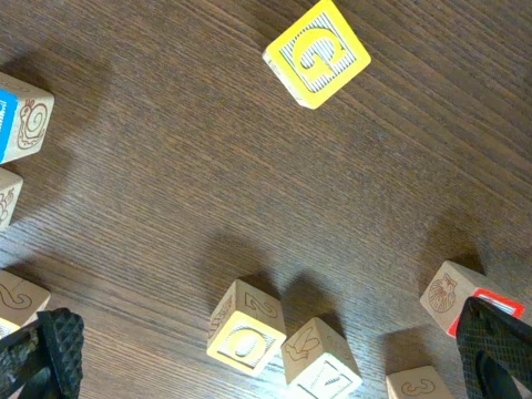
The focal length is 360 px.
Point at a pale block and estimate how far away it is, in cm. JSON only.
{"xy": [0, 305], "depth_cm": 17.4}
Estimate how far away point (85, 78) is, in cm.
16.7
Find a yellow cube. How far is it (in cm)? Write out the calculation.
Position in the image: (316, 57)
Opposite edges: (284, 83), (350, 28)
Size in the image = sqrt((350 - 284)**2 + (83 - 28)**2) = 86 px
Physical size ~ 3.2 cm
Distance from the camera = focal length * physical size / size in the image = 360 * 3.2 / 86 = 13.4 cm
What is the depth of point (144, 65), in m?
0.167
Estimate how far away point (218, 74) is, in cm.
16.9
